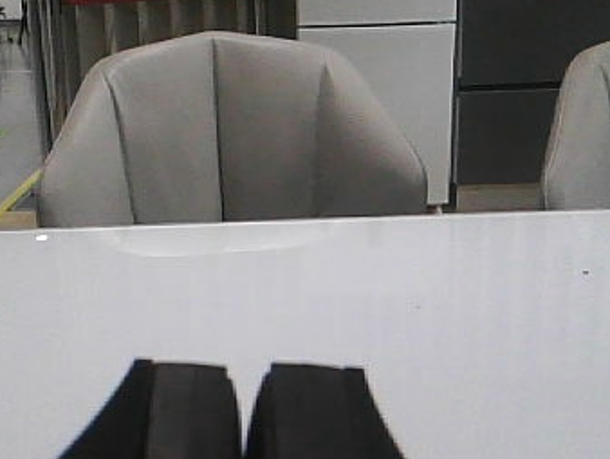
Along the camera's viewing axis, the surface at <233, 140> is 1.220 m out.
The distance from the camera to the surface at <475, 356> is 0.615 m.
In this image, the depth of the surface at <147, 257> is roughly 0.833 m.
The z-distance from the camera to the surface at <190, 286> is 0.758 m.
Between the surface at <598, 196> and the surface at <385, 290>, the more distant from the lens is the surface at <598, 196>.
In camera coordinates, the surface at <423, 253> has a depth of 0.823 m.
